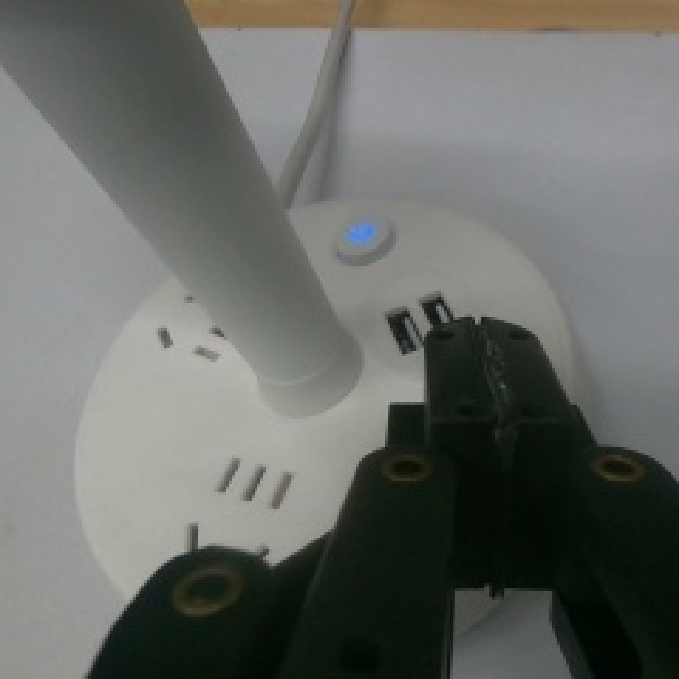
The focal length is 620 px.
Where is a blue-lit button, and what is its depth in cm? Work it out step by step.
Position in the image: (369, 233)
Edges: (338, 241), (394, 241)
Size in the image = 394 - 338 = 56 px
True size ~ 1.5 cm
Distance from the camera = focal length * true size / size in the image = 620 * 1.5 / 56 = 16.6 cm
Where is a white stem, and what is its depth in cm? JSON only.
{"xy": [106, 60], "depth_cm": 7.0}
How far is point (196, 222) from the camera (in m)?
0.09
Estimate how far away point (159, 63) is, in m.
0.07
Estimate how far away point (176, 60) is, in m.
0.07
